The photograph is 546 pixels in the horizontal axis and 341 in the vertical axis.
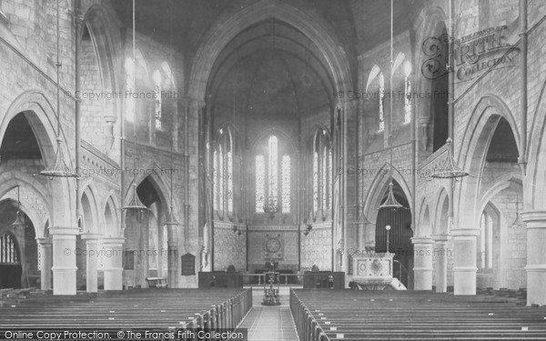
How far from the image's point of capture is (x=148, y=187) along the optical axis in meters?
30.4

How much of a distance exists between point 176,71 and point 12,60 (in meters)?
17.3

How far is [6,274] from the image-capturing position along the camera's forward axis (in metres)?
28.5

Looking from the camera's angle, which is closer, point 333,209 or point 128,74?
point 128,74

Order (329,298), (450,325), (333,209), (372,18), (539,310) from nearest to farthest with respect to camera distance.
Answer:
(450,325)
(539,310)
(329,298)
(372,18)
(333,209)

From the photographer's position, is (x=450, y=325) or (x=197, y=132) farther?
(x=197, y=132)

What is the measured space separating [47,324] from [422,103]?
1921 centimetres

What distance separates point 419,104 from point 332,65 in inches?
312

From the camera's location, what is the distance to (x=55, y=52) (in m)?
17.5

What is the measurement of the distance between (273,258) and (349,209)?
11.4 meters

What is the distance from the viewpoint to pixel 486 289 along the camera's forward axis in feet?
71.9

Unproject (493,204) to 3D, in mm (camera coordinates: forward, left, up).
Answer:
(23703, -8366, -1276)

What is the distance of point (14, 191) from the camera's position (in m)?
23.7

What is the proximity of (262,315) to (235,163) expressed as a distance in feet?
70.6

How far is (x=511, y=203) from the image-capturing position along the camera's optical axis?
76.1 ft

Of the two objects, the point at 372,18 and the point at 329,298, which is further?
the point at 372,18

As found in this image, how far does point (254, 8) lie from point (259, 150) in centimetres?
1281

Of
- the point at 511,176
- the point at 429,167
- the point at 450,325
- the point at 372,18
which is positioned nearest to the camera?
the point at 450,325

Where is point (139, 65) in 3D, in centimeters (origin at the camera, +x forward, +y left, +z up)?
(2827, 603, 477)

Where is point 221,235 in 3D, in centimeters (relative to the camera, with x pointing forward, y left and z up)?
(3838, 316, -397)

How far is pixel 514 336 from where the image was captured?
718 centimetres

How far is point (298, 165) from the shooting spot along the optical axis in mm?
42219

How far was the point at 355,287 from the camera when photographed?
93.0 ft
